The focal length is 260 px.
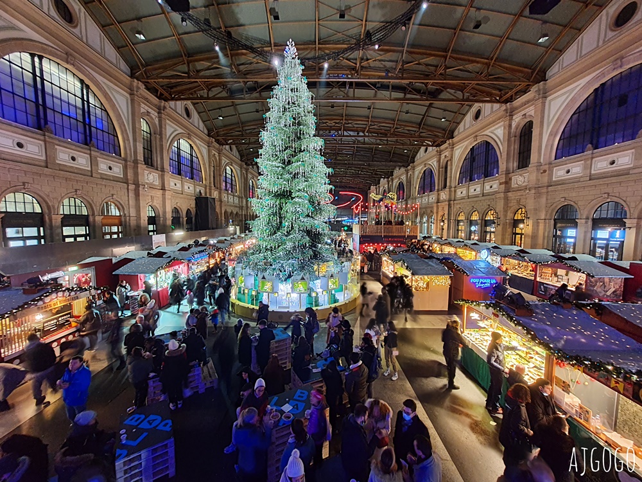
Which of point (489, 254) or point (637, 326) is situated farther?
point (489, 254)

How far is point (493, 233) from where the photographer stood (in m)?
22.0

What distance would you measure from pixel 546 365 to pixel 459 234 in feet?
81.0

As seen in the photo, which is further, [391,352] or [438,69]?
[438,69]

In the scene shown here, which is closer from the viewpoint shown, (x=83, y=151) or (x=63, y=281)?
(x=63, y=281)

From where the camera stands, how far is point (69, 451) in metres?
2.87

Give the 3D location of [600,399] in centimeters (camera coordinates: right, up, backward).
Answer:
(406, -230, -385)

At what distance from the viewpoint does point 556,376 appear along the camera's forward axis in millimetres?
4371

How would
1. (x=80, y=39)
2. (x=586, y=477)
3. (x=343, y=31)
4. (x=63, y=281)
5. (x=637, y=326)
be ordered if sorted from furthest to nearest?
(x=343, y=31) → (x=80, y=39) → (x=63, y=281) → (x=637, y=326) → (x=586, y=477)

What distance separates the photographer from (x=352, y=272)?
11891 millimetres

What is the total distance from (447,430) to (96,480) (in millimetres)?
4900

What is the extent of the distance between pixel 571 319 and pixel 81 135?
20.1m

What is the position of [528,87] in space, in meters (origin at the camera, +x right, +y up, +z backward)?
(14.22, 10.53, -18.12)

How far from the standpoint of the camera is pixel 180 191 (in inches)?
868

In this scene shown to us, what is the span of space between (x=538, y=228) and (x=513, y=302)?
15.7m

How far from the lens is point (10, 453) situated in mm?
2721

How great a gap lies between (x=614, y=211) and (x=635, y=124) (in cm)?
410

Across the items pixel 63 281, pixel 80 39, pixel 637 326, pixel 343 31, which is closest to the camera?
pixel 637 326

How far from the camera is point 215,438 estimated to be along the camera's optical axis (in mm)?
4305

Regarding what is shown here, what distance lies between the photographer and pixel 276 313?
388 inches

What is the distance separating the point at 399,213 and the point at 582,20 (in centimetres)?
2748

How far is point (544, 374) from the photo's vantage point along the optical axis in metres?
4.48

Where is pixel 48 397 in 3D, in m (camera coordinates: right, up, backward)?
(-5.47, -3.14, -5.32)
